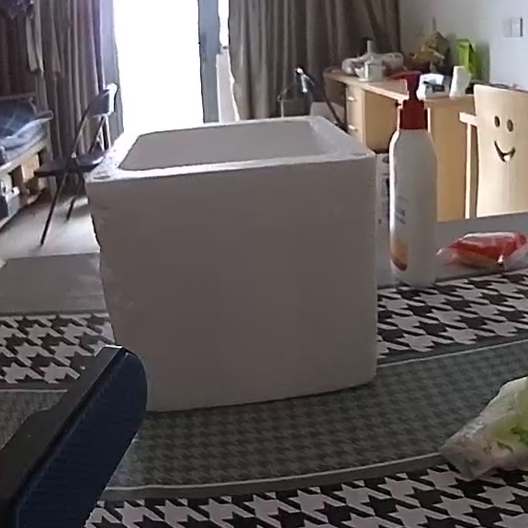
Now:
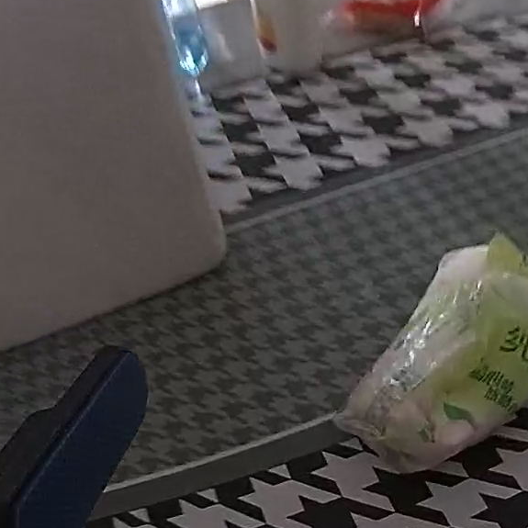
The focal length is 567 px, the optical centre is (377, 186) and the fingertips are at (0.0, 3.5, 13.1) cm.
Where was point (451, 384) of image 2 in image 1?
[500, 432]
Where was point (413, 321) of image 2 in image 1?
[483, 411]
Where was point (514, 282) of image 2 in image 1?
out of view
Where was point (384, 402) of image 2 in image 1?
[466, 438]
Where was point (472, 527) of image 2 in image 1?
[505, 506]
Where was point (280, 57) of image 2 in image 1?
[408, 275]
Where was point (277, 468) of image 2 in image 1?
[400, 474]
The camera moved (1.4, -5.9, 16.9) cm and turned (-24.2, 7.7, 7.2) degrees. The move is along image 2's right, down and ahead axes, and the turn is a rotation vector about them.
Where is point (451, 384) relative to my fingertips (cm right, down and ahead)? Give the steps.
Match in image 1: (500, 432)
Lens distortion: too large to triangulate
Depth by eye: about 15.5 cm
Right of the camera: about 2.1 cm
Down from the camera: about 5.7 cm
Offset = (right, down, depth) - fingertips = (2.1, 5.7, 15.5) - (0.0, 3.5, 13.1) = (2.1, 2.2, 2.4) cm
Would closing now pinch that exact spot? no
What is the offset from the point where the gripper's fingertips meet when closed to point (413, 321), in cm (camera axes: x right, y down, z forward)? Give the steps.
Match in image 1: (483, 411)
Lens distortion: too large to triangulate
Depth by eye: about 18.4 cm
Right of the camera = (x - centre x) * depth / focal length = (413 - 377) * 18.4 / 567 = 1.2 cm
Down from the camera = (y - centre y) * depth / focal length = (321 - 186) * 18.4 / 567 = 4.4 cm
Offset = (right, down, depth) - fingertips = (1.2, 4.4, 18.4) - (0.0, 3.5, 13.1) = (1.2, 0.9, 5.3) cm
Would closing now pinch that exact spot? no
